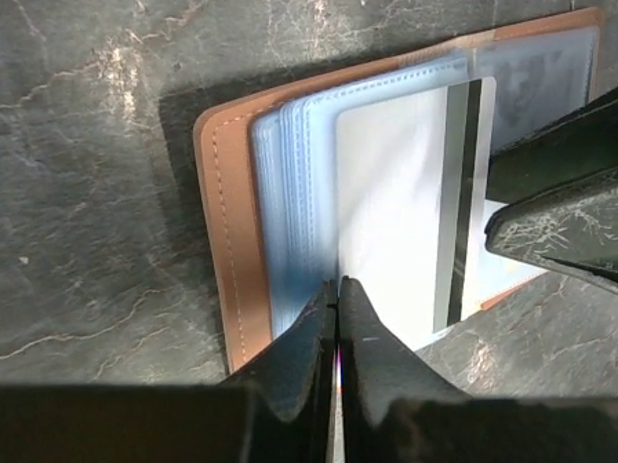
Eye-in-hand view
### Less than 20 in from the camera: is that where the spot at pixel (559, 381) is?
yes

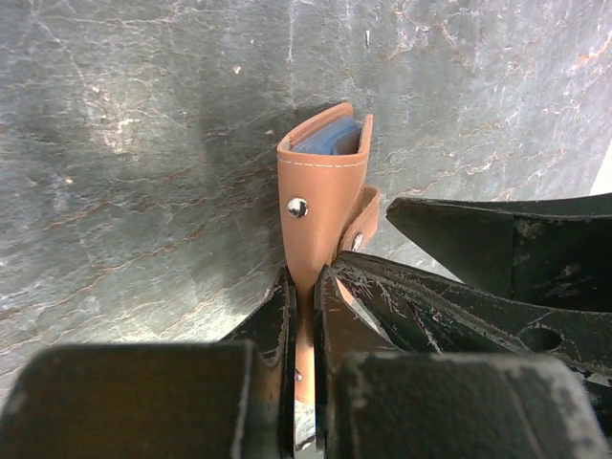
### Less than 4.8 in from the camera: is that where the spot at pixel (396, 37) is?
no

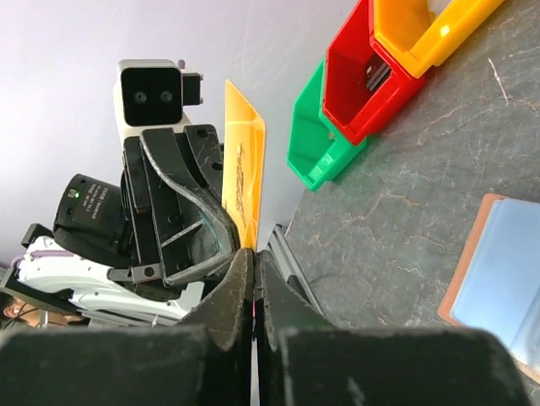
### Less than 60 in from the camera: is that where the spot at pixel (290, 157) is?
yes

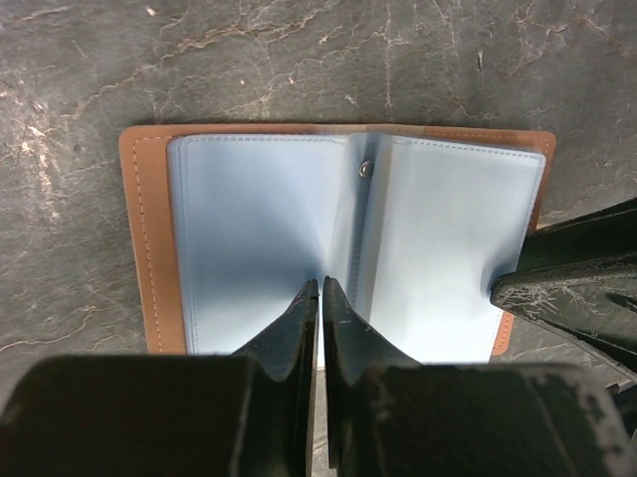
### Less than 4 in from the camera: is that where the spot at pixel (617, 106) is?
no

